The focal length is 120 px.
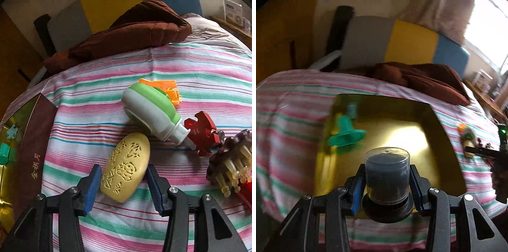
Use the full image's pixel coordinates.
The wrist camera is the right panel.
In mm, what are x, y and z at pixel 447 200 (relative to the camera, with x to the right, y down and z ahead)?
(41, 46, 56)

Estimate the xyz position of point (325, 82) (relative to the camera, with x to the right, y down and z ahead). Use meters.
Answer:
(-0.229, -0.178, 0.422)

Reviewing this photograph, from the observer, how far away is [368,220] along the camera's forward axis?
16.0cm

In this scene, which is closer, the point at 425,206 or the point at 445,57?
the point at 425,206

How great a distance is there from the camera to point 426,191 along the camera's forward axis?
70 mm

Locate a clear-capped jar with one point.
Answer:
(387, 174)

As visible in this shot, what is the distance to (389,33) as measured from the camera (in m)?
0.74

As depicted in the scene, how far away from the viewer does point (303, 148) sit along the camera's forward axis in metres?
0.23

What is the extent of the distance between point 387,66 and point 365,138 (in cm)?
33.4

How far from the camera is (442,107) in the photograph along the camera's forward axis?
0.47m

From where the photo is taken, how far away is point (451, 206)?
0.06 meters

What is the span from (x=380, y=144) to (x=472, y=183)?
29.5cm

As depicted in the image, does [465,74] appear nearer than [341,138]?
No

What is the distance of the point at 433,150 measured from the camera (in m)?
0.29

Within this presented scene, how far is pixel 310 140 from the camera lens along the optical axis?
9.88 inches

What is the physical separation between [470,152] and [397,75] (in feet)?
1.36

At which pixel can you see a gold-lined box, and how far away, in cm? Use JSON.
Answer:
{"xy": [436, 135], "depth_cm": 30.2}

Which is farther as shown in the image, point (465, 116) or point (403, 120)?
point (465, 116)

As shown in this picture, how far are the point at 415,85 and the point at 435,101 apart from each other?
11.2 centimetres
